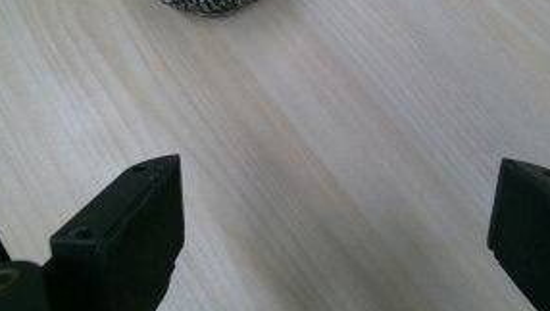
measured depth of the spot at pixel x=522, y=89: 5.3 inches.
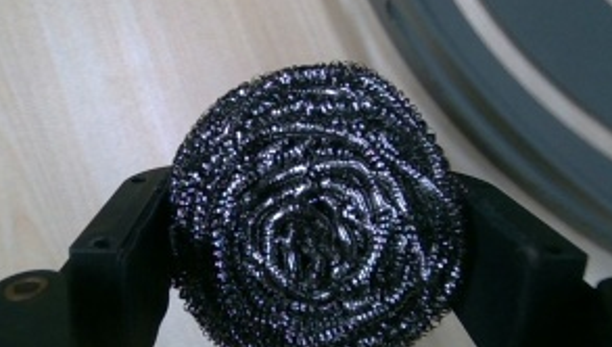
measured depth of the spot at pixel x=149, y=40: 7.0 inches.
